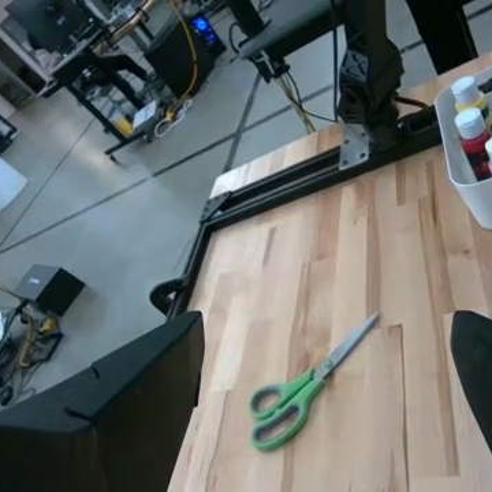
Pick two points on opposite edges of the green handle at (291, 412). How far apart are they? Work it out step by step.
Actual span ≈ 9.8 cm
Edge pixels: (257, 448), (322, 382)
Span in pixels = sqrt((322 - 257)^2 + (448 - 382)^2) = 93 px
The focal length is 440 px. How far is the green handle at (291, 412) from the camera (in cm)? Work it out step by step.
Distance from the camera = focal length * actual span / span in pixels = 440 * 9.8 / 93 = 46.4 cm
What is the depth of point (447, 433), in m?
0.381
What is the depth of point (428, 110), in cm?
65.8
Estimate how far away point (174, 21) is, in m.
4.545
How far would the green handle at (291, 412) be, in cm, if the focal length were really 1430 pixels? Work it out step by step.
Distance from the camera = focal length * actual span / span in pixels = 1430 * 9.8 / 93 = 150.7 cm
